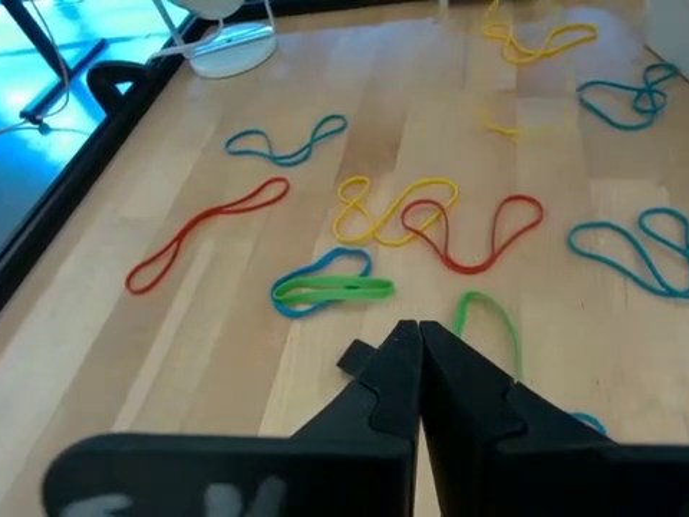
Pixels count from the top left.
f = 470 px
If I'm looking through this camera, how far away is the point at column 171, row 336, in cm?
It's about 31.3 cm away.
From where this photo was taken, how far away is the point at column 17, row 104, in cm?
Roughly 274.2 cm from the viewpoint.
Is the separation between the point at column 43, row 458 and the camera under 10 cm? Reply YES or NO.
NO
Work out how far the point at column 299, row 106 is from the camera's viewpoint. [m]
Maybe 0.455 m.
